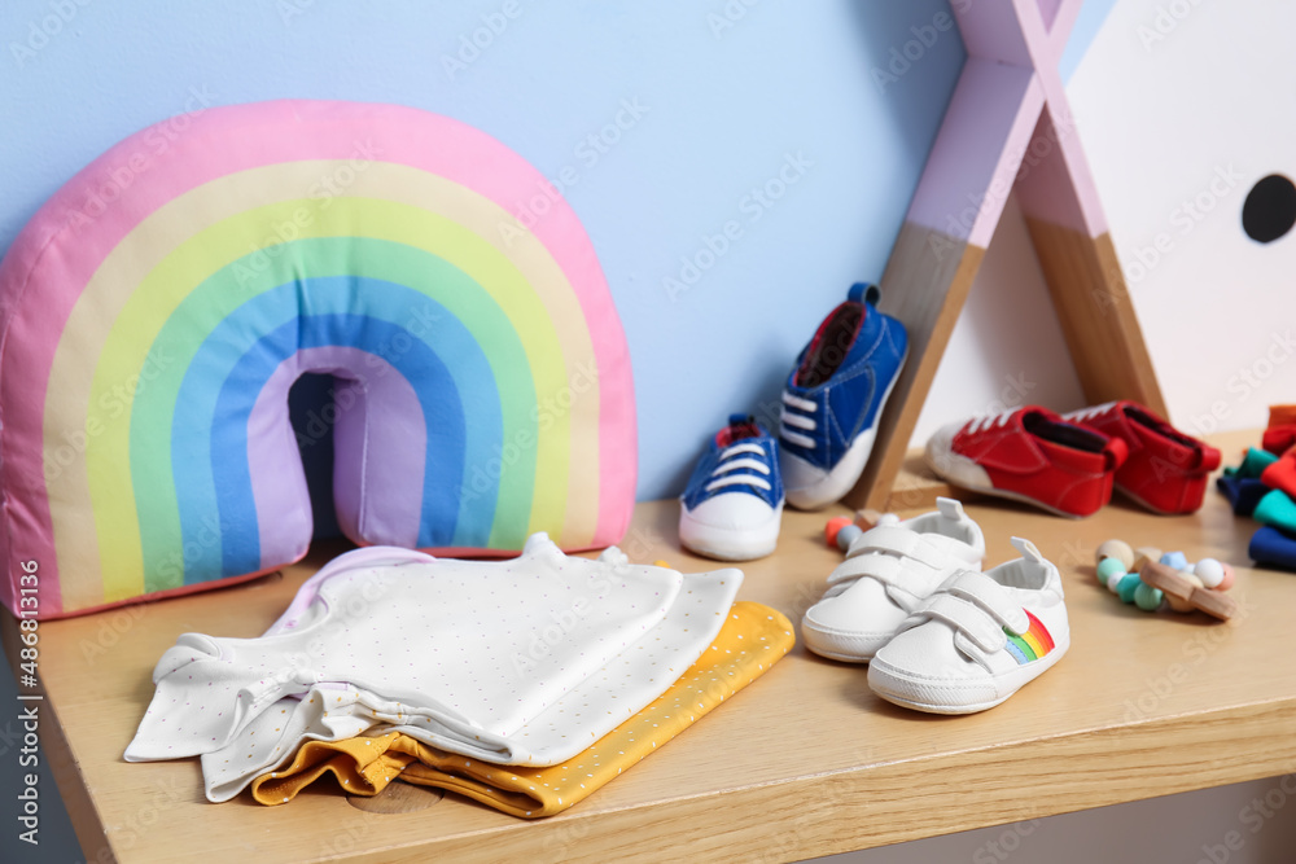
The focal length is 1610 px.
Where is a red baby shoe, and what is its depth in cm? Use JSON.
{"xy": [1030, 460], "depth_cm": 100.8}
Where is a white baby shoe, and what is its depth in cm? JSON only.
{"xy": [977, 639], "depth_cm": 75.8}
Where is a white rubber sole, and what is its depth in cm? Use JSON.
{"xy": [1001, 680], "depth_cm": 75.7}
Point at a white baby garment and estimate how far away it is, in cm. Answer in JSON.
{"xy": [437, 659], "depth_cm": 77.2}
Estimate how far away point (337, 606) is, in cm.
81.4
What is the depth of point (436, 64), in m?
0.913
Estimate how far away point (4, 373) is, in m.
0.796
